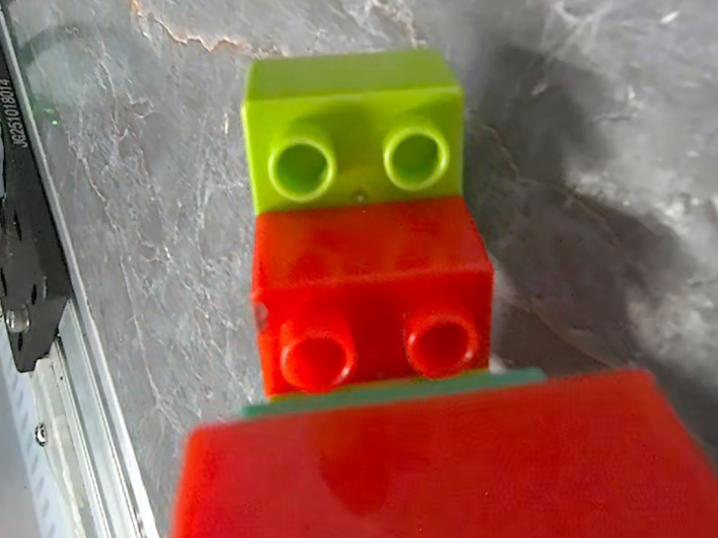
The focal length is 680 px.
Input: I'd like to know the width of the green brick at (350, 122). [millimetres] Reply in plain English.
Output: Somewhere near 22 mm.
Input: The lego at (370, 282) is how far from the camera (millimetres)? Reply in plain English.
Output: Its depth is about 90 mm.
Input: What is the true length of the green brick at (350, 122), not its size in pixels (millimetres)? Reply in plain English.
Output: That's around 31 mm.
